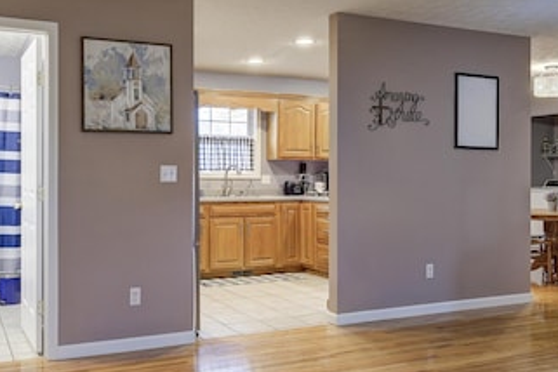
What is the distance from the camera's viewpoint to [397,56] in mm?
5115

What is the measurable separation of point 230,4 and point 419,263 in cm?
257

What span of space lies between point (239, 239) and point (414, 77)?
2.92 metres

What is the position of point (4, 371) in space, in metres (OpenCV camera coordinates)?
(-1.61, 1.09, 3.58)

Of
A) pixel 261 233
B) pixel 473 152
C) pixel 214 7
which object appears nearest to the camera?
pixel 214 7

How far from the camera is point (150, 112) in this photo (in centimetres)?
410

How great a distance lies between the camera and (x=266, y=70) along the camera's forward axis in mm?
7360

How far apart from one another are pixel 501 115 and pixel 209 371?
3.52 m

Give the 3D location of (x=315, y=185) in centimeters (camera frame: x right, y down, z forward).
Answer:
(47, -1, 824)

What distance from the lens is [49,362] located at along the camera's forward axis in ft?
12.3

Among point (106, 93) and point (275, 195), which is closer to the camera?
point (106, 93)

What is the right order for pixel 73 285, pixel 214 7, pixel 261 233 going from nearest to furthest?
pixel 73 285 < pixel 214 7 < pixel 261 233

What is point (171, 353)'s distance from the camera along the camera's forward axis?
3985mm

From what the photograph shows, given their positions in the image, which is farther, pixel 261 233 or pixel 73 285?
pixel 261 233

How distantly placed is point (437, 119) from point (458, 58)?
571 millimetres

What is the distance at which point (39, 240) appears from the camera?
3.94 metres

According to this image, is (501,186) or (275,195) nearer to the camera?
(501,186)

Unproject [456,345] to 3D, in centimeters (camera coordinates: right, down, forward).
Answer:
(119, 108, 429)

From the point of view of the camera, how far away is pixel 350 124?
16.1 ft

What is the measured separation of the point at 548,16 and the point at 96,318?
406 centimetres

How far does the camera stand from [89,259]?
392 centimetres

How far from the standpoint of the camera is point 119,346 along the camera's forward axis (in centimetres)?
401

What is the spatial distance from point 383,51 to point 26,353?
3.44 meters
